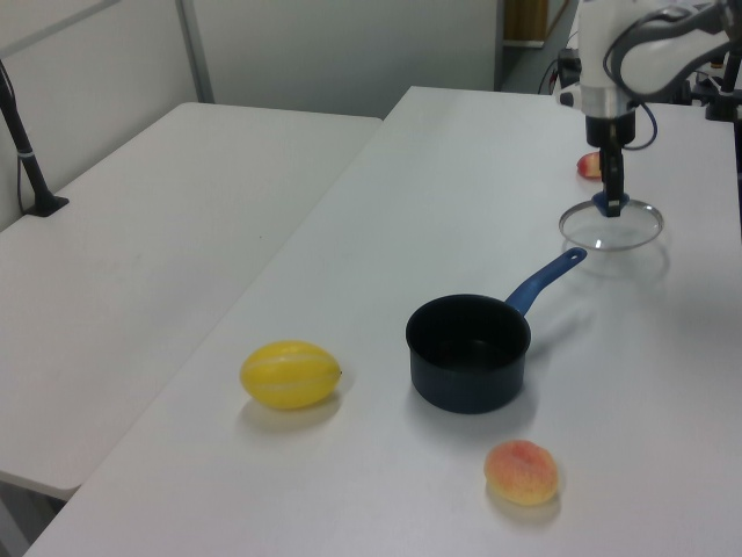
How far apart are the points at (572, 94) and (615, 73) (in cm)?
15.7
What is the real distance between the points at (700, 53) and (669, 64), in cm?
3.8
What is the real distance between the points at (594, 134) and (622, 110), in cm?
5.9
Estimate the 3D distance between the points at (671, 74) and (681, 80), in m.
0.017
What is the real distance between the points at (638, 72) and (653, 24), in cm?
6.8
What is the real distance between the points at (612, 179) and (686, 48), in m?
0.255
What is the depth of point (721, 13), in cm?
86.8
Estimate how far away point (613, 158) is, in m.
1.126
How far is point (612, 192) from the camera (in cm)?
114.2
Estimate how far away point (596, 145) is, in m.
1.128
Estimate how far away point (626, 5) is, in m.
1.001
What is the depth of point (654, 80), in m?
0.933
